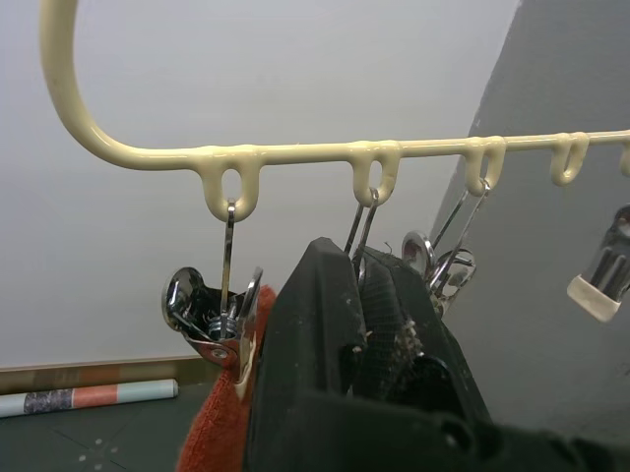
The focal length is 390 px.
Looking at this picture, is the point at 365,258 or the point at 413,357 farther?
the point at 365,258

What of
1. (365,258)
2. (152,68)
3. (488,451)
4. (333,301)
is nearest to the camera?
(488,451)

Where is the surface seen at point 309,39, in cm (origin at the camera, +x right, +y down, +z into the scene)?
(-0.7, -31.3, 61.2)

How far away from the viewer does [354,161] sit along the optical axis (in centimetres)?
11.7

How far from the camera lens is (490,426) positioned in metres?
0.052

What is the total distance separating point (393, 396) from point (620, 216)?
14.7 centimetres

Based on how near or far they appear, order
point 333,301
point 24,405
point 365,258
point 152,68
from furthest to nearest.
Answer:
point 24,405, point 152,68, point 365,258, point 333,301

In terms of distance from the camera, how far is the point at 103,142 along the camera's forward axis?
0.333 feet

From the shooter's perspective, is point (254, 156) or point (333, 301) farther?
point (254, 156)

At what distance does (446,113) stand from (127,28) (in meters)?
0.575

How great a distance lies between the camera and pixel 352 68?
26.10 inches

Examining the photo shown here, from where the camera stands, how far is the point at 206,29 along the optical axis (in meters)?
0.553

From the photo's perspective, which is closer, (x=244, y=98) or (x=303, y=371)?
(x=303, y=371)

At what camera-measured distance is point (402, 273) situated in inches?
3.21

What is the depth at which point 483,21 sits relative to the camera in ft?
2.276

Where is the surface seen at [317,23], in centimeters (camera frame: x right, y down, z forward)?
(0.5, -33.1, 59.5)

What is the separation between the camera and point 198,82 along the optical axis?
595 mm

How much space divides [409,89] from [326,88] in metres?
0.164

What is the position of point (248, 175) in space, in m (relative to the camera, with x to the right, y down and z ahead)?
(-0.020, -0.018, 0.116)

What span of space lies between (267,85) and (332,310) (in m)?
0.620

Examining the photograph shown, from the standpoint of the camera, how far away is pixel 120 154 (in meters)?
0.103

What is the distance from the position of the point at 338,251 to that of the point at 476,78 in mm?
795

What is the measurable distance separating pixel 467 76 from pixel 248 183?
2.486 feet
